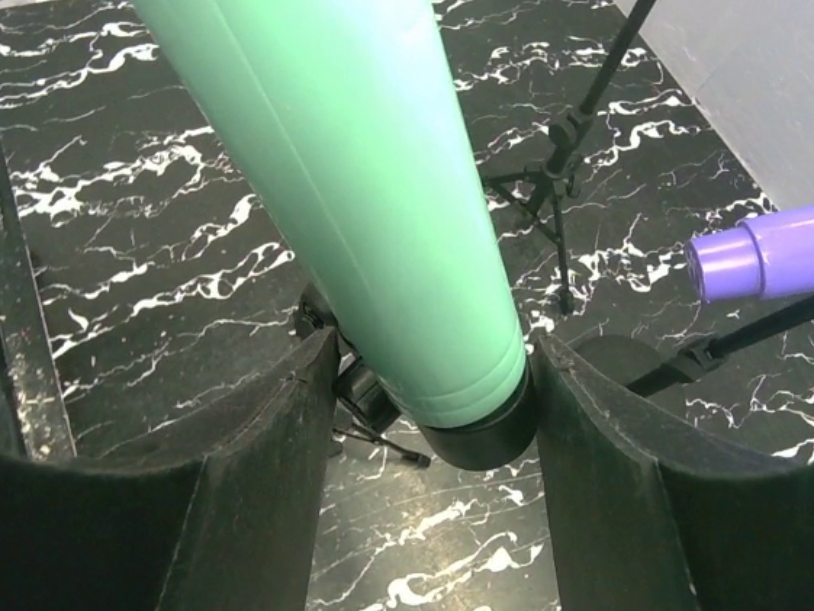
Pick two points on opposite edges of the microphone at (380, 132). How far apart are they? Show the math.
True size ≈ 3.8 cm
Edges: (266, 206), (453, 86)
Apparent size = √((453 − 266)² + (206 − 86)²) = 222 px
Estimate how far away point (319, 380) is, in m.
0.124
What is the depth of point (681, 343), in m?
0.533
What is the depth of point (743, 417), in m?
0.510
